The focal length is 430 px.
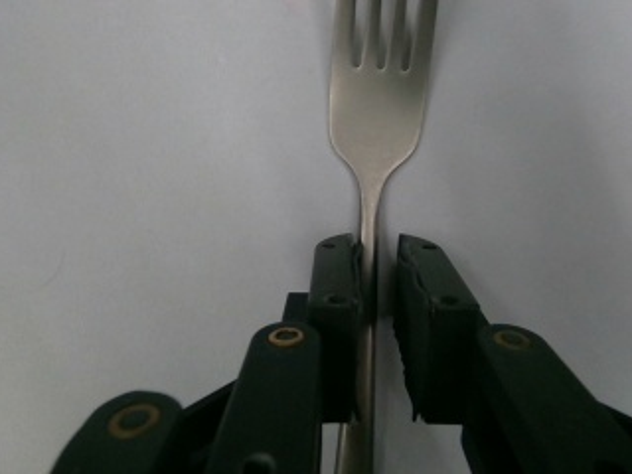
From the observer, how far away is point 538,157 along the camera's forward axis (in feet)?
0.349

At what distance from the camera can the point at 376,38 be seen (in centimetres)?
9.0

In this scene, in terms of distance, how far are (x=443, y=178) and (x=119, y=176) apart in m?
0.082

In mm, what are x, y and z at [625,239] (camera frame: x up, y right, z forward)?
(-1, 80, 107)

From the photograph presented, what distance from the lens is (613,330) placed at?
109 mm

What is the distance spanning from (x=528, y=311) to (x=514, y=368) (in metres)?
0.058

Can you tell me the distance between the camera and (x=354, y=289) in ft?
0.243

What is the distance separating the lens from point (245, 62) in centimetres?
10.7

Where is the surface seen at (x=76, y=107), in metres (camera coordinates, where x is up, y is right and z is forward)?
(0.033, -0.060, 0.110)

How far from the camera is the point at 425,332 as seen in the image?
0.231 feet

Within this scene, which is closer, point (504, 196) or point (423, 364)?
point (423, 364)

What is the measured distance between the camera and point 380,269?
93 mm

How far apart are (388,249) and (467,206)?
0.029m

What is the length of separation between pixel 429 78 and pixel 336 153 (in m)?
0.030

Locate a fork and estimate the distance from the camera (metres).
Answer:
[378, 97], 0.099 metres

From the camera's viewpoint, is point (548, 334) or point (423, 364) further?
point (548, 334)

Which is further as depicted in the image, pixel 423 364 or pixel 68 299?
pixel 68 299

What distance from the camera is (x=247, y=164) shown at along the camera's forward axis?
10.9 centimetres
